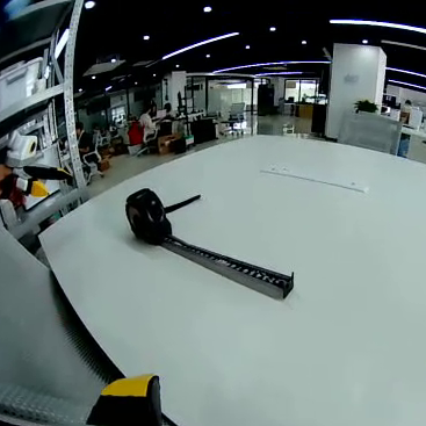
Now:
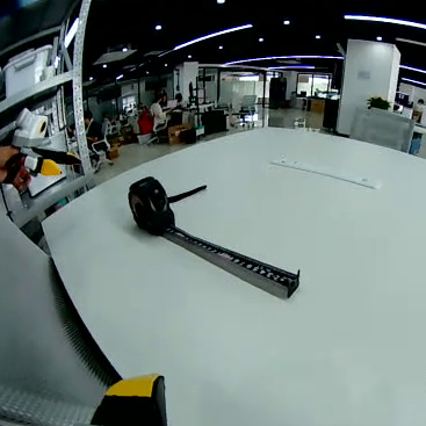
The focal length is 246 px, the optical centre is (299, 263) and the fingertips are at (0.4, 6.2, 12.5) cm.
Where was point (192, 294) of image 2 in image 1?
[192, 299]
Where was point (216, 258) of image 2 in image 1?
[214, 264]
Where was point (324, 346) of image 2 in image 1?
[321, 344]
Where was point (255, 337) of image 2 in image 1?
[255, 338]
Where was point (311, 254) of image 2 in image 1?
[305, 258]
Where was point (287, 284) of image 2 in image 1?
[282, 286]
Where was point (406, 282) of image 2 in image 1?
[398, 281]
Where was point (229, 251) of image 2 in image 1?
[225, 257]
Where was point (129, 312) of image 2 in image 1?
[131, 319]
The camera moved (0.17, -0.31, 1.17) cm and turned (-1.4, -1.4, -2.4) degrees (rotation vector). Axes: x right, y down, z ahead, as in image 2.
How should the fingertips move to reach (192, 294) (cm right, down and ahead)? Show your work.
In image 1: (192, 299)
Lens distortion: too large to triangulate
Estimated depth ≈ 26.3 cm
Right of the camera ≈ -12.4 cm
Down from the camera ≈ 3.5 cm
Offset = (right, down, depth) - fingertips = (-12.4, 3.5, 26.3) - (0.4, 6.2, 12.5) = (-12.8, -2.7, 13.8) cm
Would closing now pinch that exact spot? no
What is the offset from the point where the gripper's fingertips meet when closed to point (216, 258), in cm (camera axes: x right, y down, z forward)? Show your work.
In image 1: (214, 264)
Lens distortion: small
Corrected for the turn = (214, 264) rotated by (1.4, 1.4, 2.4) degrees = (221, 255)
Shift in x = 221 - 216 = 5 px, too small to triangulate
Estimated depth ≈ 30.1 cm
Right of the camera ≈ -10.6 cm
Down from the camera ≈ -0.7 cm
Offset = (right, down, depth) - fingertips = (-10.6, -0.7, 30.1) - (0.4, 6.2, 12.5) = (-11.0, -6.9, 17.6) cm
Would closing now pinch that exact spot? no
